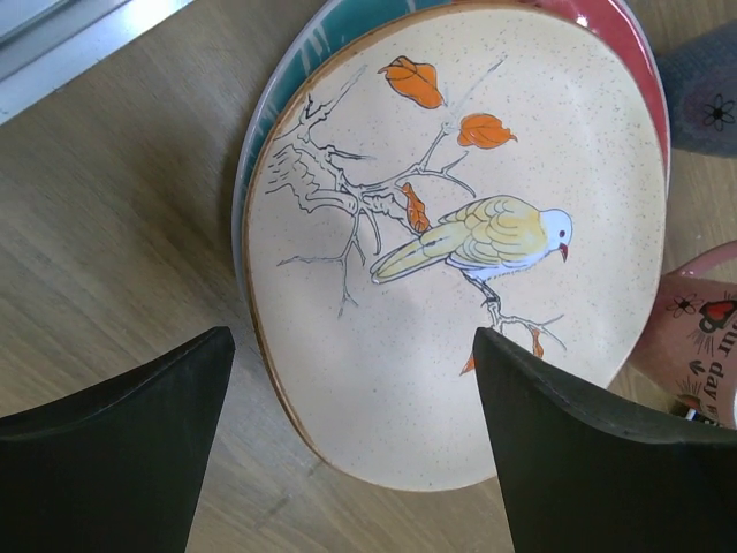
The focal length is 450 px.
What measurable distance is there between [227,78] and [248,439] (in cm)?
15.6

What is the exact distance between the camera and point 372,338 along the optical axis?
188mm

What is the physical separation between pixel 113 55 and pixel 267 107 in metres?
0.058

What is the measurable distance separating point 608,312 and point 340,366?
14.1 centimetres

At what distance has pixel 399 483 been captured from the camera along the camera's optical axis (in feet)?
0.636

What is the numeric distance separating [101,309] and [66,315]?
0.012 m

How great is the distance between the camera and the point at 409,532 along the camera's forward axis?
0.267 m

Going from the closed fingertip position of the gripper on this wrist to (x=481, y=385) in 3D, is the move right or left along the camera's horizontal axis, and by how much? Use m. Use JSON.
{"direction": "right", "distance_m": 0.041}

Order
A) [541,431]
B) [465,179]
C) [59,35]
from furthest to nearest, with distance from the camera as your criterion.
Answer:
[465,179] → [59,35] → [541,431]

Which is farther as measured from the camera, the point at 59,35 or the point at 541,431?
the point at 59,35

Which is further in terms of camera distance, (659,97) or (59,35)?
(659,97)

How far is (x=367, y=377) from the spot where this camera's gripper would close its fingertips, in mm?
46

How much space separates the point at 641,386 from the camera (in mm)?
312

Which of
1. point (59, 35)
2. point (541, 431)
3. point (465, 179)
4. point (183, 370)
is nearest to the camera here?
point (541, 431)

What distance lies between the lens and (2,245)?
0.509 feet

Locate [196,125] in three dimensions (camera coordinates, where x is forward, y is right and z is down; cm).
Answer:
(16.7, -6.5, -5.9)

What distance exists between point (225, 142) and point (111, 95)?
4.0cm

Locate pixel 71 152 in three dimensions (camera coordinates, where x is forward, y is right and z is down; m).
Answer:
(0.155, -0.104, -0.045)

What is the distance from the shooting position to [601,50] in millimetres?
180

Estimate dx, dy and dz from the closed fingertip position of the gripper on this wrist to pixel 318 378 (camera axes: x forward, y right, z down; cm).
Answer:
(2.8, -1.4, 1.9)

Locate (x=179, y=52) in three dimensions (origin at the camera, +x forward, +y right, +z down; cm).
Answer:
(15.9, -6.8, -8.2)

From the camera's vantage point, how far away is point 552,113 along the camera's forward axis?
0.191 meters

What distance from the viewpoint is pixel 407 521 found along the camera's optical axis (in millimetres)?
264

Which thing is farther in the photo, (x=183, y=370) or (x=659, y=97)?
(x=659, y=97)

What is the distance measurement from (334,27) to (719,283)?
21.7 cm

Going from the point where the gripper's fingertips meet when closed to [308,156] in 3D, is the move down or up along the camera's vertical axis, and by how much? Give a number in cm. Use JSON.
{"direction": "up", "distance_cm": 6.1}

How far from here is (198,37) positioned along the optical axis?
0.160 m
